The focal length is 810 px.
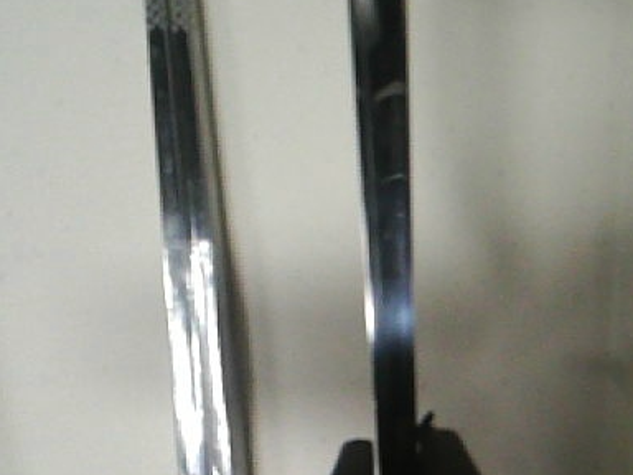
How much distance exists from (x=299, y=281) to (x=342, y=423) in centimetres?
2.7

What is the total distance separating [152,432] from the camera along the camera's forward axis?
0.515ft

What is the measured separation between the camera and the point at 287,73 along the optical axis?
0.141 meters

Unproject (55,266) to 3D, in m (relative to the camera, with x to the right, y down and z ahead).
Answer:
(-0.049, 0.006, 0.158)

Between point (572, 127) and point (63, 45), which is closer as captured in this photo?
point (572, 127)

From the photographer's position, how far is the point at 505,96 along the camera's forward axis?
131 mm

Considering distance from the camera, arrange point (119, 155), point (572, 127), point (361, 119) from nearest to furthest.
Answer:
point (361, 119) < point (572, 127) < point (119, 155)

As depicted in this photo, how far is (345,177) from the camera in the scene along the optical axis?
14.0 centimetres

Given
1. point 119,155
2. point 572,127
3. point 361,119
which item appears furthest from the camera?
point 119,155

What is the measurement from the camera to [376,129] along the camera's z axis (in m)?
0.094

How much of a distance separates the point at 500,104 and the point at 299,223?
40 mm

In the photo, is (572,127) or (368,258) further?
(572,127)

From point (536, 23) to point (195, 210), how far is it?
6.6 centimetres

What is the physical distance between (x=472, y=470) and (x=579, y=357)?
0.140 ft

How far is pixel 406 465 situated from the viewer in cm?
10.1

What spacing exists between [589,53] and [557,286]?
0.123 feet

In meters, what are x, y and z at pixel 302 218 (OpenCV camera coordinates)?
(-0.002, -0.003, 0.143)

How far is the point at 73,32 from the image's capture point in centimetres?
15.1

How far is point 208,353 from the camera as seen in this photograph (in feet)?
0.496

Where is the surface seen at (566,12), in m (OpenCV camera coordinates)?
(0.039, -0.035, 0.127)

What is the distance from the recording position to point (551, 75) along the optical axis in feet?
0.421

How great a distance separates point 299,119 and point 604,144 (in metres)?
0.051
